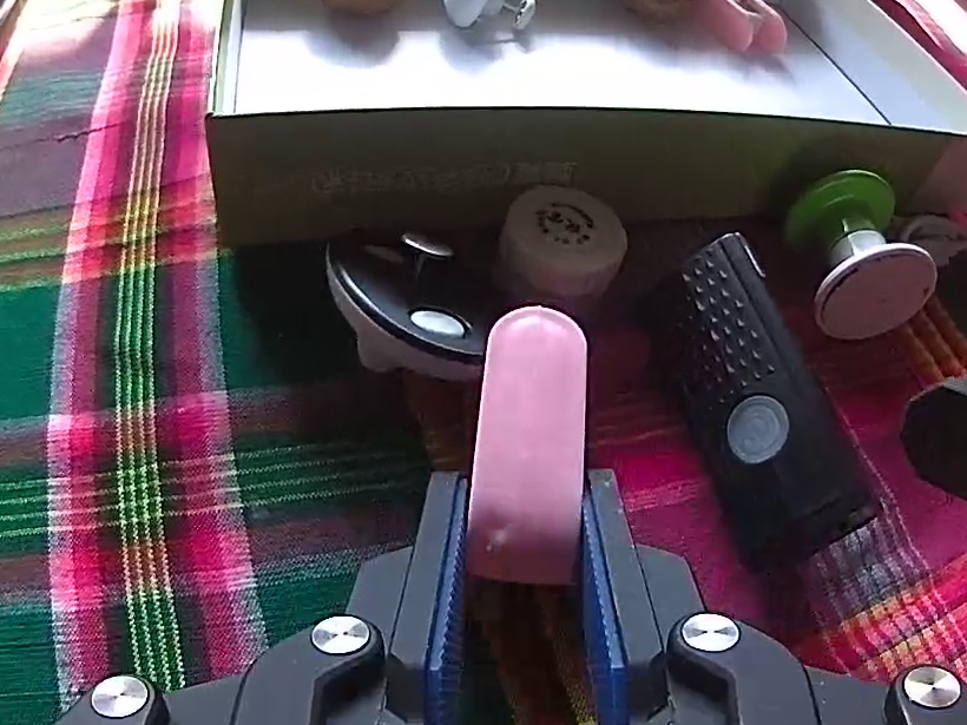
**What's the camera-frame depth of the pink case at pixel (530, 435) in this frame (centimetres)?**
11.4

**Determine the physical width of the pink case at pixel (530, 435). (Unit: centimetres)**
1.7

